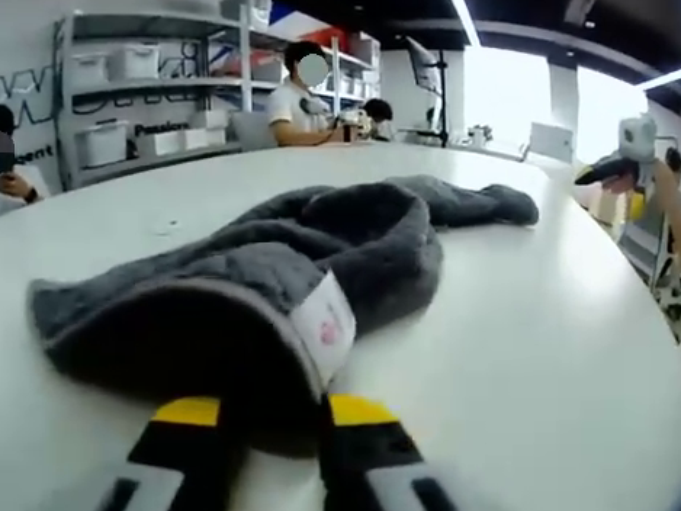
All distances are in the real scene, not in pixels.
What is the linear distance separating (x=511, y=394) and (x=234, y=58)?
3.49 m

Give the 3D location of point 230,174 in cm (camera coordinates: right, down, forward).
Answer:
(-25.1, -18.8, 65.6)

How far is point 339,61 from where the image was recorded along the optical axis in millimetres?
3744

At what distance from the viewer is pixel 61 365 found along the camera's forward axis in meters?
0.12

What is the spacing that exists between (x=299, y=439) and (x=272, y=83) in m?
3.17

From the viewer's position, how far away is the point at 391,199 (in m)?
0.26

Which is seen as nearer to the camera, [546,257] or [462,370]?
[462,370]

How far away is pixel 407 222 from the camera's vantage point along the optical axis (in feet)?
0.73

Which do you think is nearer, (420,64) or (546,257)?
(546,257)

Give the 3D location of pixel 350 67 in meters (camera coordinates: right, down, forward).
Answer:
(0.271, -2.899, 4.120)

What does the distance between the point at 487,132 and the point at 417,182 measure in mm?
4029

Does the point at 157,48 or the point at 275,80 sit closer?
the point at 157,48

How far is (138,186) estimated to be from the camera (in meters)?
0.58

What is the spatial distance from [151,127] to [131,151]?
0.74 meters

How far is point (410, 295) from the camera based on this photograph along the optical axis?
0.20 metres

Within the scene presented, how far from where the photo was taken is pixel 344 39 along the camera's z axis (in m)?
4.41

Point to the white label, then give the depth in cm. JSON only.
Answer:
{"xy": [325, 327], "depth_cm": 11.0}

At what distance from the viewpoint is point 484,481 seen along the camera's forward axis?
3.56 inches
